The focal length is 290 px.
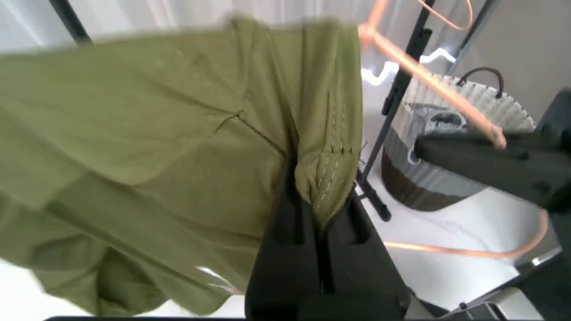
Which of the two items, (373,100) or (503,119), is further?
(373,100)

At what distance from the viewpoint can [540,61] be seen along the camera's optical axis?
4.362 ft

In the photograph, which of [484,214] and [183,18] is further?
[484,214]

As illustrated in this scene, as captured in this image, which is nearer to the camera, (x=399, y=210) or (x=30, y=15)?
(x=30, y=15)

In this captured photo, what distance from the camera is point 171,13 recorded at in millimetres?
1069

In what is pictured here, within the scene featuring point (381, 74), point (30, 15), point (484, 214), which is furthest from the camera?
point (381, 74)

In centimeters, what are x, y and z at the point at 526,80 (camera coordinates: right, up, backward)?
(116.8, 39.3, -139.1)

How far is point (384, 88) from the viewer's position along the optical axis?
5.531ft

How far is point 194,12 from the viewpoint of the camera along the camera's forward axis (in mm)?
1106

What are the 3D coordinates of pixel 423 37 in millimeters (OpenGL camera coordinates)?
(344, 310, -717)

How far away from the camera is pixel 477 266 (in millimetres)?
1130

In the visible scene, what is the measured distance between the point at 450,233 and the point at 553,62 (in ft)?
2.97

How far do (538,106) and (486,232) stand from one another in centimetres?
68.9

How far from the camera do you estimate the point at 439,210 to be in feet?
4.12

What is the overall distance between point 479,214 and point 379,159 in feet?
1.58

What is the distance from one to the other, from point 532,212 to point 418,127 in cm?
83.4

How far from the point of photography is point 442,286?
1089 mm

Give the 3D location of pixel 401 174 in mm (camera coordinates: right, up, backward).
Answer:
(465, -51, -1155)

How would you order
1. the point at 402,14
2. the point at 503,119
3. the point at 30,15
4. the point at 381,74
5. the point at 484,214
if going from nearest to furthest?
the point at 30,15 < the point at 503,119 < the point at 484,214 < the point at 402,14 < the point at 381,74

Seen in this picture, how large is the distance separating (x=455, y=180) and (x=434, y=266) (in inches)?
14.07

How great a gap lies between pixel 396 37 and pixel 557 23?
65.8cm

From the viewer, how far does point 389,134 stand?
112.7 cm

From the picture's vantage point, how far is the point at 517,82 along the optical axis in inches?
56.23
